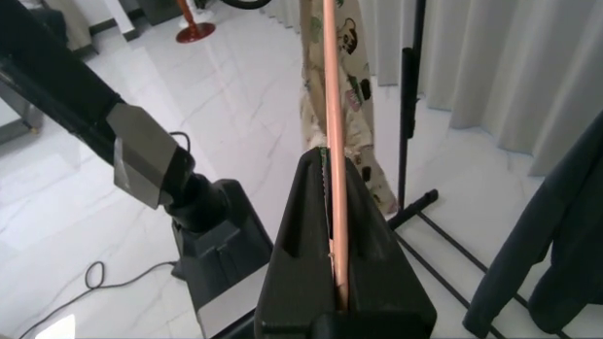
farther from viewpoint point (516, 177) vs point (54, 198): point (54, 198)
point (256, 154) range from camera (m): 1.74
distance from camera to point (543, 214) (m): 0.51
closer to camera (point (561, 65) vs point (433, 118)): point (561, 65)
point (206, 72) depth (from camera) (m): 2.52
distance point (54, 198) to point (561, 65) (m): 2.54
